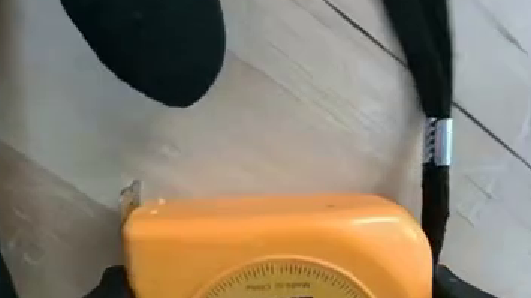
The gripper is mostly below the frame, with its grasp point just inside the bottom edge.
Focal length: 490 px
To center the tape measure at (281, 279) on the gripper's axis, what sideways and vertical motion is required?
0.3 cm left and 1.3 cm up, then it's aligned.
